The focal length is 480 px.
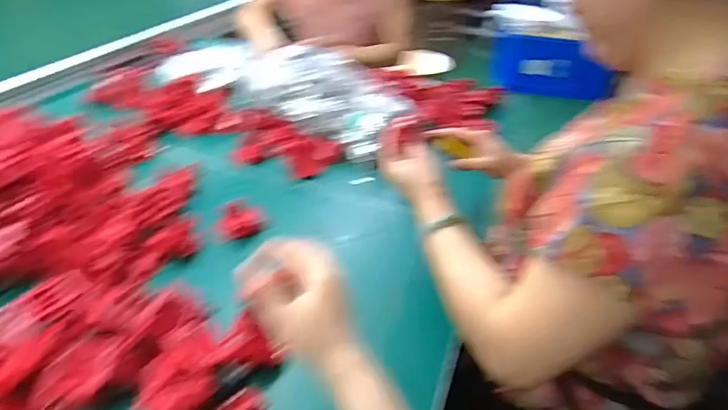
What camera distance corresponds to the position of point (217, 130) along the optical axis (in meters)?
0.996

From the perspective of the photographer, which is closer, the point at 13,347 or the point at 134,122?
the point at 13,347

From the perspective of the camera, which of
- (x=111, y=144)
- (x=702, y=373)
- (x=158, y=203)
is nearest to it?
(x=702, y=373)

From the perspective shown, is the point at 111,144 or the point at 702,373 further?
the point at 111,144

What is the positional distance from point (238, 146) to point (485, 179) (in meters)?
0.463

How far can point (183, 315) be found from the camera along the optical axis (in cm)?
58.5

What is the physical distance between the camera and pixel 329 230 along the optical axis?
0.875 meters

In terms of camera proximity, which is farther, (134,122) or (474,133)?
(134,122)

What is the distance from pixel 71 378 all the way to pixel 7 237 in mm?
232

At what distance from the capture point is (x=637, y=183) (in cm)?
37.0

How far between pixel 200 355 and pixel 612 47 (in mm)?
540

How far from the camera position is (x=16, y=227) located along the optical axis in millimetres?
653

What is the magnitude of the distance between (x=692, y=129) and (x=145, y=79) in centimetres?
113.7

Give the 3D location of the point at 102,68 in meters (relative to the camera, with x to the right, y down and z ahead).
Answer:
(-0.642, -0.340, 1.217)

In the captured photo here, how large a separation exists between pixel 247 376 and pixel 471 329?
253mm

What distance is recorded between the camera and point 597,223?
1.279ft

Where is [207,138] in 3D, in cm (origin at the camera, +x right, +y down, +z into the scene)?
(-30.3, -13.2, 95.8)

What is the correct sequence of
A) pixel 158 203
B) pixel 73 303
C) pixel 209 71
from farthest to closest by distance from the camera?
pixel 209 71
pixel 158 203
pixel 73 303

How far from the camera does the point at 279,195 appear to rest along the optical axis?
868 mm

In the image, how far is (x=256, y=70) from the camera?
1.167 meters

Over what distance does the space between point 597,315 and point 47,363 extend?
544 millimetres

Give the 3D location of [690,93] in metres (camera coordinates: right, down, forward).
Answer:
(0.285, -0.097, 0.396)

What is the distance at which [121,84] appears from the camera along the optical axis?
3.729 feet
